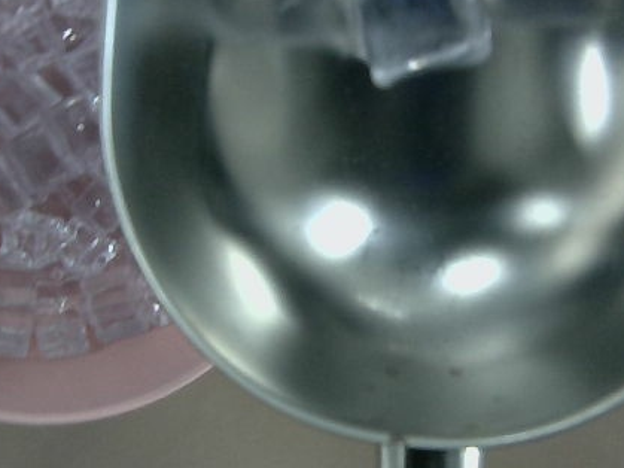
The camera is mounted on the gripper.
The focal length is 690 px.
**Question:** Need the closer of the spot at pixel [170, 331] and the spot at pixel [408, 170] to the camera.
**Answer:** the spot at pixel [408, 170]

**Question:** With the spot at pixel [332, 119] as zero, what's the depth of the spot at pixel [52, 441] in m?
**Answer:** approx. 0.230 m

**Question:** What's the range from the camera to the spot at pixel [12, 90] in m?
**Answer:** approx. 0.271 m

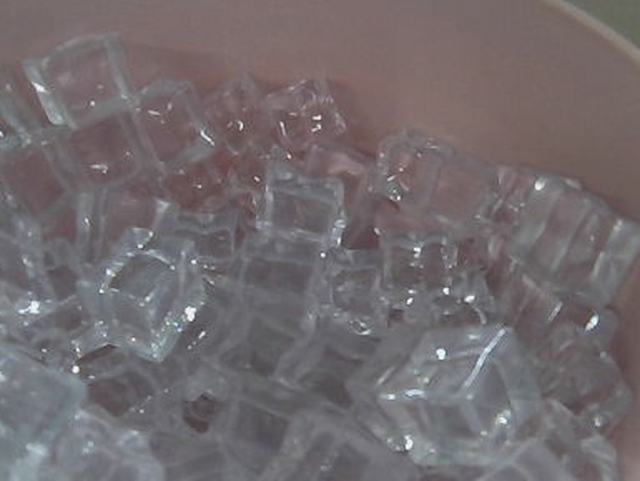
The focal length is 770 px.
**Question:** Need the closer of the spot at pixel [571, 385] and the spot at pixel [196, 175] to the camera.
**Answer:** the spot at pixel [571, 385]

**Question:** What's the range from the camera to the spot at pixel [378, 210] in m?
**Answer:** approx. 0.234 m

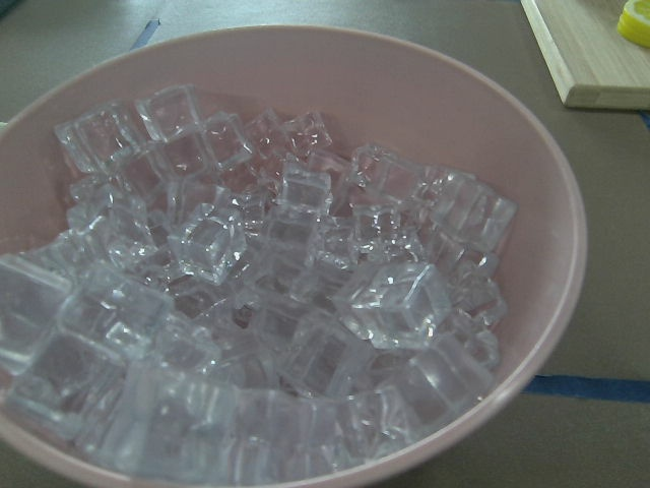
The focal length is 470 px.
**Question:** What's the range from the camera to the spot at pixel [525, 404] in m?
**Answer:** approx. 0.204 m

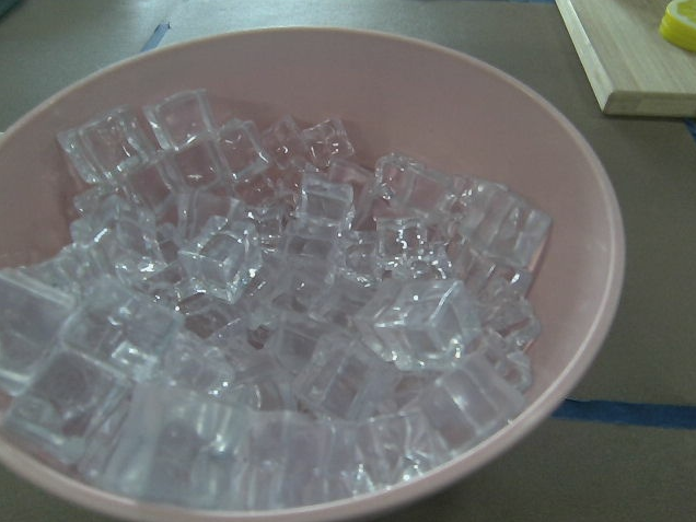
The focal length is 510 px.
**Question:** What's the range from the camera to the spot at pixel [424, 142] in m?
**Answer:** approx. 0.231 m

